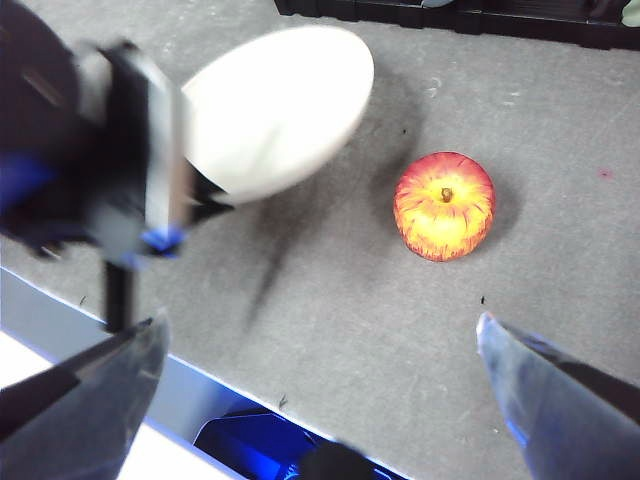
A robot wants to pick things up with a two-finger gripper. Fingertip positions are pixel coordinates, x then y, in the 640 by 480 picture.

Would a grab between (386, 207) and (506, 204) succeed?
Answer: Yes

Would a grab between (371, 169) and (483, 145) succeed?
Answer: No

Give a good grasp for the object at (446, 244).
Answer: [[382, 218], [510, 206]]

